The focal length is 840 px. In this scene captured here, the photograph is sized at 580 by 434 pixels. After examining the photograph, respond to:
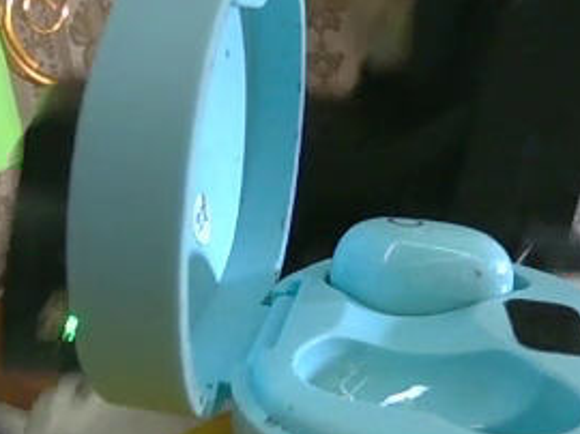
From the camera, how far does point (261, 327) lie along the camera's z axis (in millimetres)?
82

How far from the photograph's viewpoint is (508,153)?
0.169 meters

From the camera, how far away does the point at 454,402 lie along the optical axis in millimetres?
73

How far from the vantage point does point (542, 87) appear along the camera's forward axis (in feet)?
0.538

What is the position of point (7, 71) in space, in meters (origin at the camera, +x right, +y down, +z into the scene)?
(-0.128, -0.068, 0.411)

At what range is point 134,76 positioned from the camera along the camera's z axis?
0.208 feet

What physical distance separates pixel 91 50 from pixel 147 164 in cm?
73.1

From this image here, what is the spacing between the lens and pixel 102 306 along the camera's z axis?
70mm

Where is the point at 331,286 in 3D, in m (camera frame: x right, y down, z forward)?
(0.005, 0.007, 0.092)

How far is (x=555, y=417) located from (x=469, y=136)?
10.6 centimetres

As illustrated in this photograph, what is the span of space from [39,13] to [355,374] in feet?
2.245

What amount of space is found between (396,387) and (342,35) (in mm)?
783

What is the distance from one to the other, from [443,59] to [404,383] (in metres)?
0.111

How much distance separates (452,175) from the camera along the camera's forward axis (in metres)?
0.174

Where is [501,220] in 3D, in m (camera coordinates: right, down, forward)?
(0.045, 0.001, 0.176)

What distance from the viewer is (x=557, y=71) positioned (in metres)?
0.163

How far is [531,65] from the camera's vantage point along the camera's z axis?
162 millimetres
